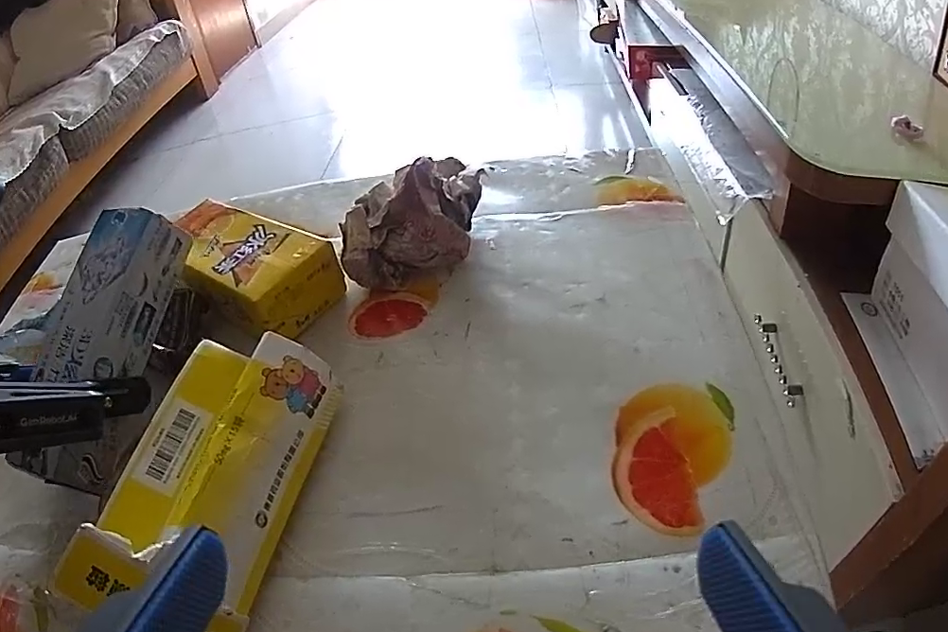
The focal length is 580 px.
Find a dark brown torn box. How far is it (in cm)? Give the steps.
Location: (412, 224)
Edges: (342, 250), (481, 194)
Size in pixels = √((481 − 342)² + (250 − 194)²) = 150 px
Actual size ≈ 7.9 cm
Depth = focal length × actual size ÷ size in pixels = 580 × 7.9 ÷ 150 = 30.5 cm
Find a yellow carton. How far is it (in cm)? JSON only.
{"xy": [228, 450], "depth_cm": 20.8}
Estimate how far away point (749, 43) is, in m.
0.66
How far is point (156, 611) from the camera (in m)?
0.08
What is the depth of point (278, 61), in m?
2.19
